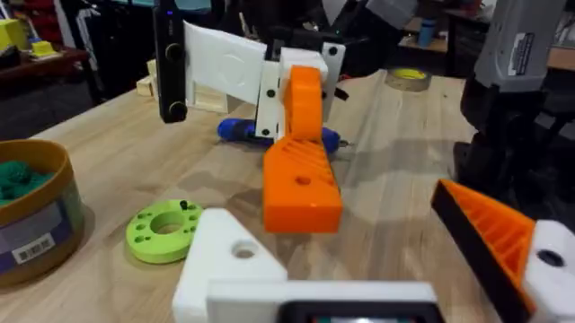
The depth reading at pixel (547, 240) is 15 cm.
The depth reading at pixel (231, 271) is 12 cm.
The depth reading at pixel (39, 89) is 297 cm.
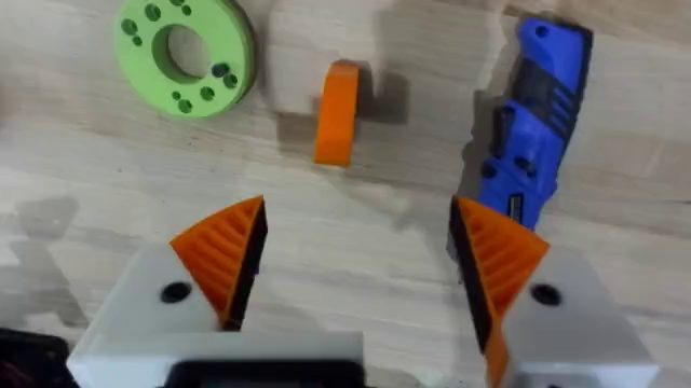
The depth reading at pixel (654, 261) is 34 cm.
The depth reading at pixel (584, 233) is 33 cm.
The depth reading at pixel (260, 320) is 39 cm.
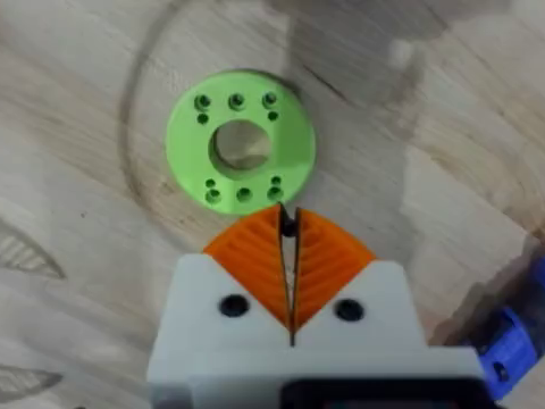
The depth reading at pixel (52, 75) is 25 cm.
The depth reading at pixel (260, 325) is 14 cm.
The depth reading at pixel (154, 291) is 31 cm.
